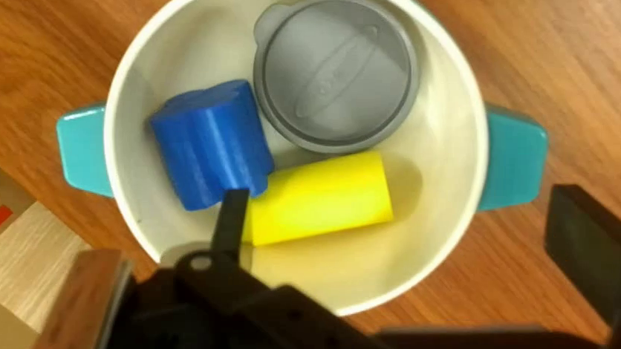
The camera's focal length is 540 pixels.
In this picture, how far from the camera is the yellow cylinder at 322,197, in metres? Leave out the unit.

0.213

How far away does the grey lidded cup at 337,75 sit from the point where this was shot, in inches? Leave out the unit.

8.6

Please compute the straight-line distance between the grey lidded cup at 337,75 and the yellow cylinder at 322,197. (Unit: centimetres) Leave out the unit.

4.9

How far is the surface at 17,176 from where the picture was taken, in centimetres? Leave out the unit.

25.9

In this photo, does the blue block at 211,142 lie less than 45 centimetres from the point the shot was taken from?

yes

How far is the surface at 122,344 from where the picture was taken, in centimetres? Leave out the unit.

10.3

